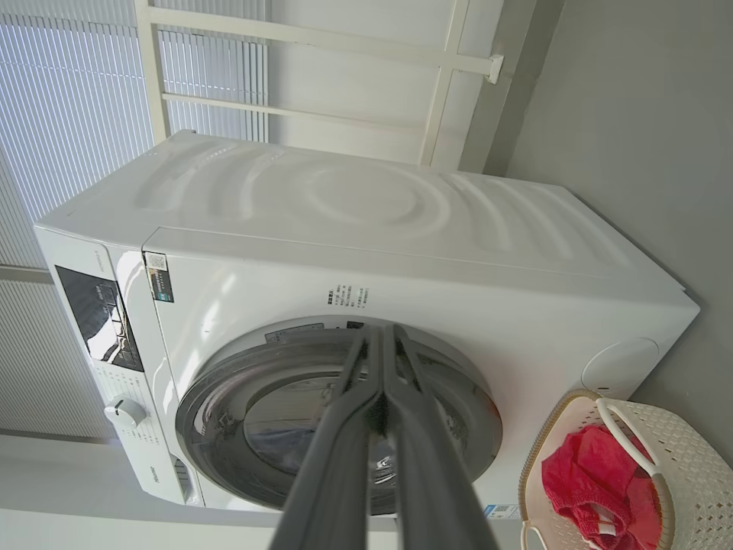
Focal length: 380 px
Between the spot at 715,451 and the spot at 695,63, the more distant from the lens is the spot at 695,63.
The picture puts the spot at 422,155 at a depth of 1.41 m.
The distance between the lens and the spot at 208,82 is 1.23 m.
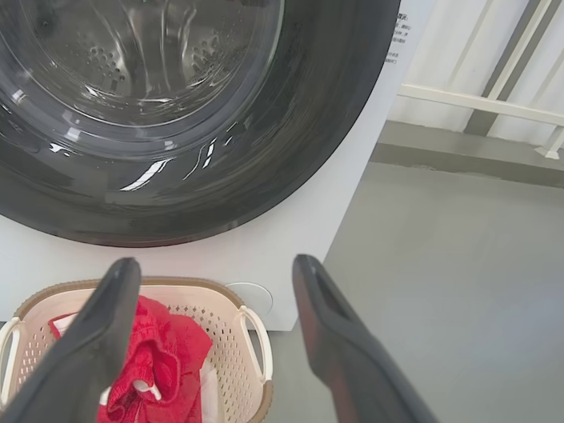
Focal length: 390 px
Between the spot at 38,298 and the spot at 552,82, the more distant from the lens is the spot at 552,82.
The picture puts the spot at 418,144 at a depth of 1.56 m.
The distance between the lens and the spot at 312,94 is 0.41 m.
